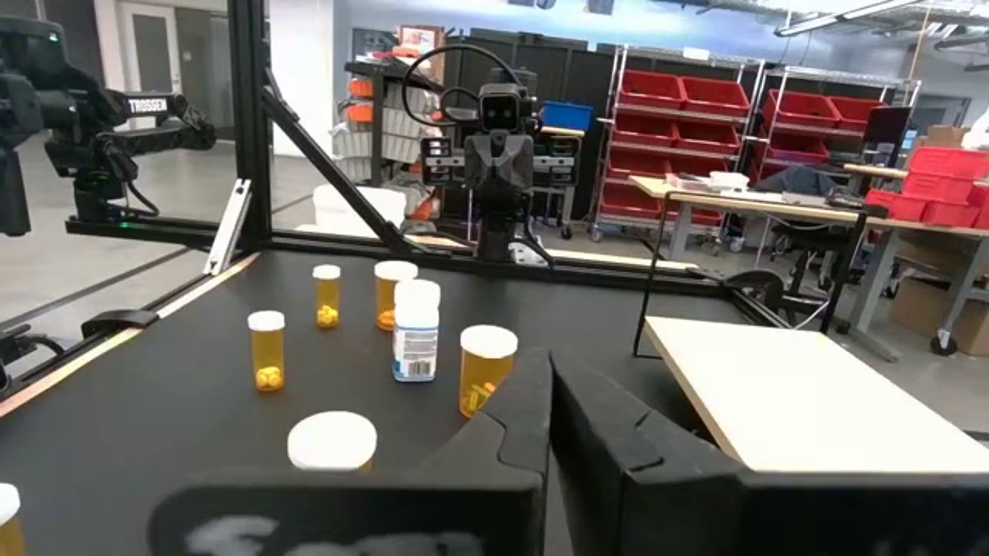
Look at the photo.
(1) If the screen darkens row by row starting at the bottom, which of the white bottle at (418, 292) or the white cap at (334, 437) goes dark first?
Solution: the white cap
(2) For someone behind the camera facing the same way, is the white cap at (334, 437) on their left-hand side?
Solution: yes
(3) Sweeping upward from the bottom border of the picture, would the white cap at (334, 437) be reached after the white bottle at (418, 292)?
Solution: no
